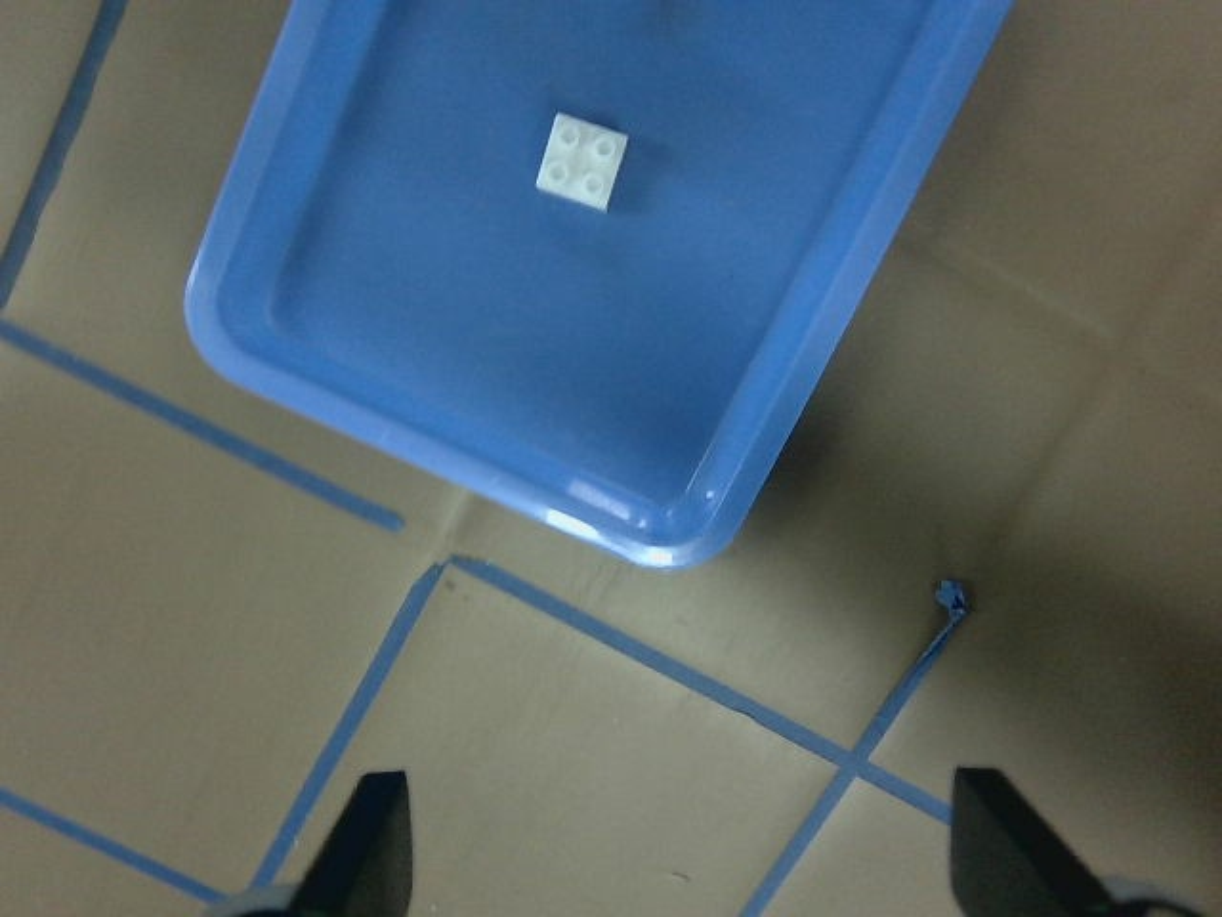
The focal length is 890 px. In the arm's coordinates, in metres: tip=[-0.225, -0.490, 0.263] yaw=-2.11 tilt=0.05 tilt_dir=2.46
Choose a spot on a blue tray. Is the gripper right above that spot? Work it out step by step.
Blue tray: pixel (608, 371)
Spot straight below the gripper: (649, 489)
Error right in the image ≈ -0.018 m
Error up in the image ≈ 0.058 m
Image right, in the arm's axes = (cos(yaw), sin(yaw)) = (cos(-2.11), sin(-2.11)) = (-0.513, -0.858)
Image up, in the arm's axes = (-sin(yaw), cos(yaw)) = (0.858, -0.513)
Move = error right · image right + error up · image up = -0.018 · (-0.513, -0.858) + 0.058 · (0.858, -0.513) = (0.059, -0.014) m
Target = tip + move = (-0.225, -0.490) + (0.059, -0.014) = (-0.166, -0.504) m
Distance to move = √(0.059² + (-0.014)²) = 0.061 m
Lined up (within 0.02 m)? 0.061 ≥ 0.02, so no
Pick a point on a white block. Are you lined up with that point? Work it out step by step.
White block: pixel (583, 153)
Spot straight below the gripper: (649, 489)
Error right in the image ≈ -0.027 m
Error up in the image ≈ 0.152 m
Image right, in the arm's axes = (cos(yaw), sin(yaw)) = (cos(-2.11), sin(-2.11)) = (-0.513, -0.858)
Image up, in the arm's axes = (-sin(yaw), cos(yaw)) = (0.858, -0.513)
Move = error right · image right + error up · image up = -0.027 · (-0.513, -0.858) + 0.152 · (0.858, -0.513) = (0.144, -0.055) m
Target = tip + move = (-0.225, -0.490) + (0.144, -0.055) = (-0.081, -0.545) m
Distance to move = √(0.144² + (-0.055)²) = 0.154 m
Lined up (within 0.02 m)? 0.154 ≥ 0.02, so no
